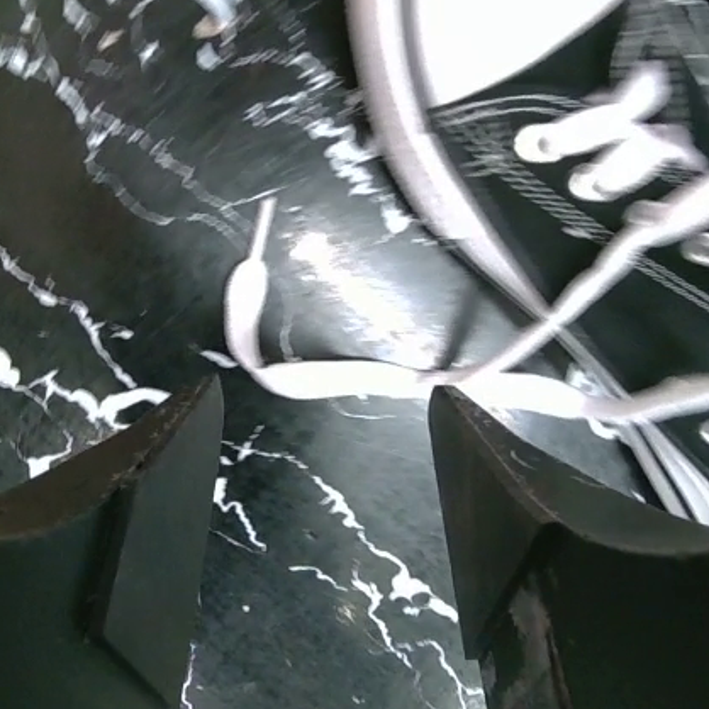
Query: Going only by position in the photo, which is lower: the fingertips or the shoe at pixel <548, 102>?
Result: the fingertips
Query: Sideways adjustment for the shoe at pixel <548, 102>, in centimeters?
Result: right 5 centimeters
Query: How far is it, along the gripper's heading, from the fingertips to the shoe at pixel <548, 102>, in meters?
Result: 0.06 meters
